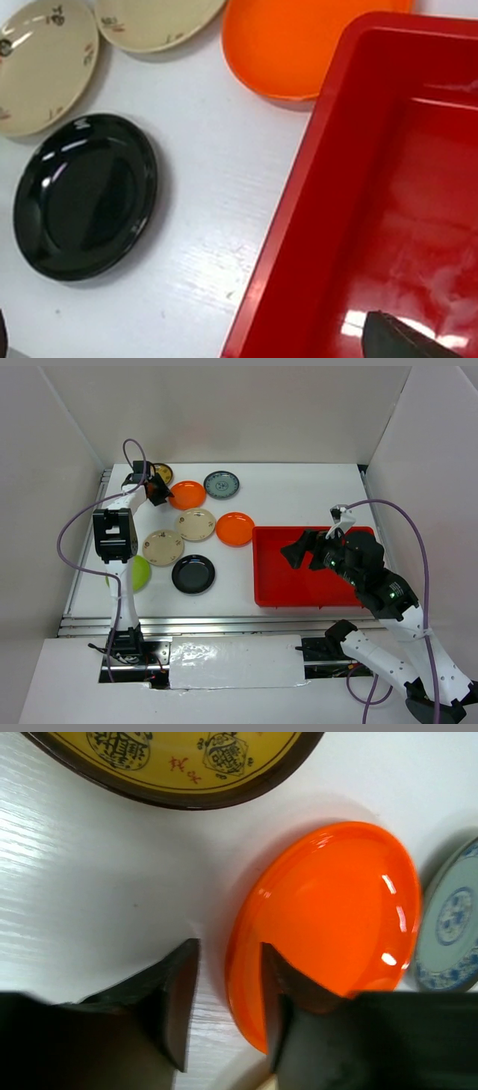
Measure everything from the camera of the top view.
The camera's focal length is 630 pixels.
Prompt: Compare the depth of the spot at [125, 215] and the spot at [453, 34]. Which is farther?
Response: Looks like the spot at [125, 215].

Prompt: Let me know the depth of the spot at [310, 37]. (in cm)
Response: Depth: 50.5 cm.

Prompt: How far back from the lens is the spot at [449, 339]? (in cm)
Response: It's about 38.7 cm away.

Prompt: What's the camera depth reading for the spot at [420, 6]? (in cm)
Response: 48.0 cm or so.

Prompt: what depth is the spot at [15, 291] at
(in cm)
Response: Close to 54.6 cm.

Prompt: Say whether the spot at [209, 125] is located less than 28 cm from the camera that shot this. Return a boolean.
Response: False

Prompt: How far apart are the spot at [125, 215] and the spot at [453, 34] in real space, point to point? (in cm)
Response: I get 27.7 cm.

